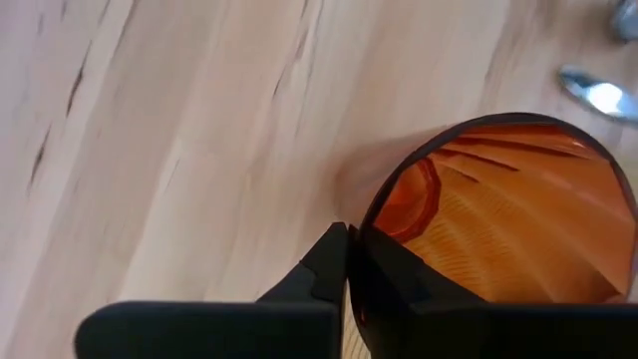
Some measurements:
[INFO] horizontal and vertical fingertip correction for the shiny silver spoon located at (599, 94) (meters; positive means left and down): -0.20, -0.04
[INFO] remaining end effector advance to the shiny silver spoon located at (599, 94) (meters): 0.16
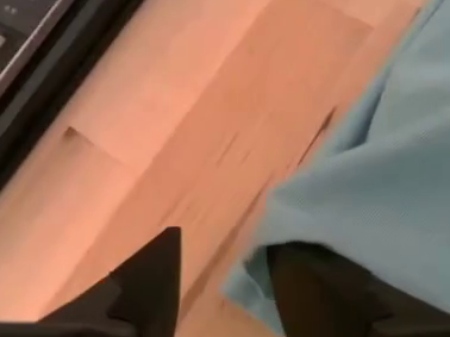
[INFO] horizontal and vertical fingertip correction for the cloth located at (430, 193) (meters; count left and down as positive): -0.06, -0.01
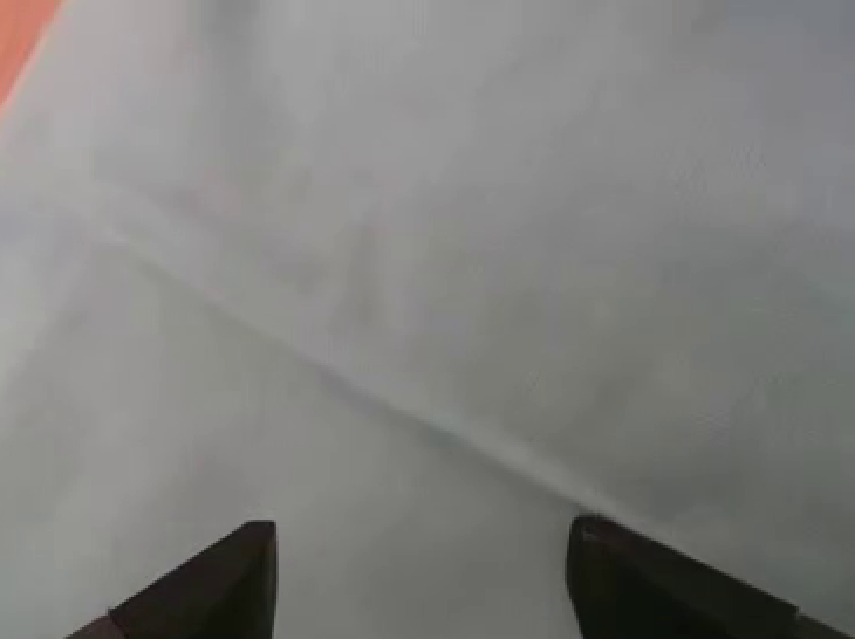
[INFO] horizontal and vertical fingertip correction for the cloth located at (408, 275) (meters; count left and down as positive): +0.00, -0.03
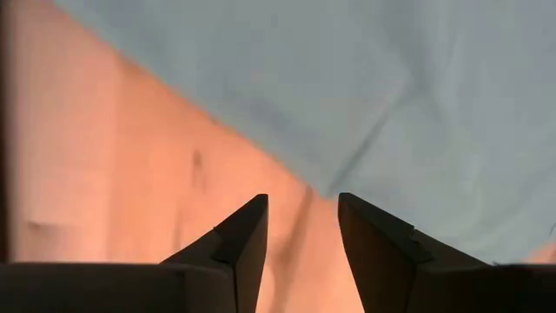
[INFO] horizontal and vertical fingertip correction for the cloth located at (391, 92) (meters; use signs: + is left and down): -0.07, -0.03
